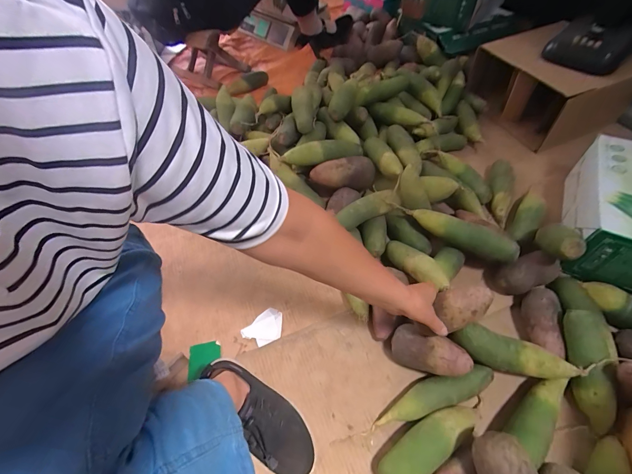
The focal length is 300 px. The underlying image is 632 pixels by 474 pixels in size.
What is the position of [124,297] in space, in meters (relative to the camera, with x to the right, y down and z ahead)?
(-0.195, 0.061, 0.310)

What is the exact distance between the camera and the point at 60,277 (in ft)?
0.72

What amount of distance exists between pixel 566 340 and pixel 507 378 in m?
0.12

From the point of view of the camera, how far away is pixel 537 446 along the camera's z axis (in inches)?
18.67

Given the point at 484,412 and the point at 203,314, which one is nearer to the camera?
the point at 484,412

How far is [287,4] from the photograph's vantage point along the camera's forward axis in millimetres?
1203

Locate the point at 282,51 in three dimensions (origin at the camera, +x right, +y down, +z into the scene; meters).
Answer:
(-0.144, -0.801, 1.314)

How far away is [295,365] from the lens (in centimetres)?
59.7

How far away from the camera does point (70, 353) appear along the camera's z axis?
9.11 inches

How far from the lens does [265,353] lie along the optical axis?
615mm

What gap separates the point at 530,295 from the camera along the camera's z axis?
2.027 feet

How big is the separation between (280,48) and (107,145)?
1394mm

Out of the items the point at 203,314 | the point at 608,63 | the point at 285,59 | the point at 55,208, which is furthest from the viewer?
the point at 285,59

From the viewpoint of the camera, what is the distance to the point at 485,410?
553 millimetres

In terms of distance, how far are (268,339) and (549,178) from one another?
33.73 inches

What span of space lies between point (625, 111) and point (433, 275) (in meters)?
1.00

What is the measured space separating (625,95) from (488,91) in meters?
0.38

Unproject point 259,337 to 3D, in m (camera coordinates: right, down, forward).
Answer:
(-0.117, 0.210, 0.637)

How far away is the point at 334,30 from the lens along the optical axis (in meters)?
1.29

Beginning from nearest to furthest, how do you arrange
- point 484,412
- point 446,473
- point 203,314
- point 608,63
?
point 446,473 → point 484,412 → point 203,314 → point 608,63

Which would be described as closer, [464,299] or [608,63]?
[464,299]

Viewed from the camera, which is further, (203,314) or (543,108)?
(543,108)

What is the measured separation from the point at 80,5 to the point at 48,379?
0.752 ft
